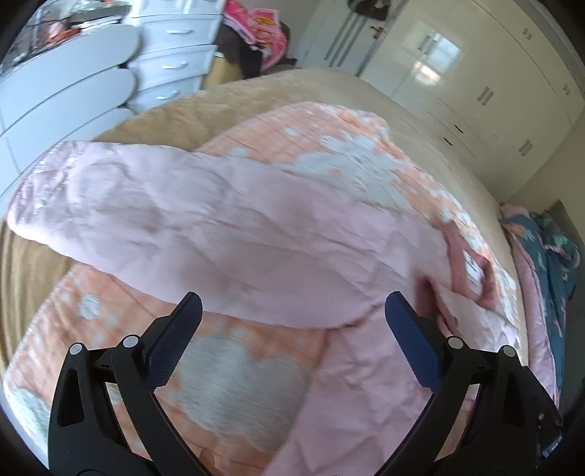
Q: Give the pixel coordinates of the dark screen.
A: I can't see the dark screen here.
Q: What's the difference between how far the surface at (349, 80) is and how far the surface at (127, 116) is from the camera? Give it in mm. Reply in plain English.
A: Along the depth axis, the surface at (349, 80) lies beyond the surface at (127, 116) by 240 mm.
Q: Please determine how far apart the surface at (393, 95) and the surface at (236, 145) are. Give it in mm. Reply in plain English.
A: Taking depth into account, the surface at (393, 95) and the surface at (236, 145) are 2385 mm apart.
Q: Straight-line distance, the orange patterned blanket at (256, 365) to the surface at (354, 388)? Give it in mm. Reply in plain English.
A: The direct distance between the orange patterned blanket at (256, 365) and the surface at (354, 388) works out to 90 mm.
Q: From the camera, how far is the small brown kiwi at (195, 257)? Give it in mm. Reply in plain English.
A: I don't see the small brown kiwi anywhere in the frame.
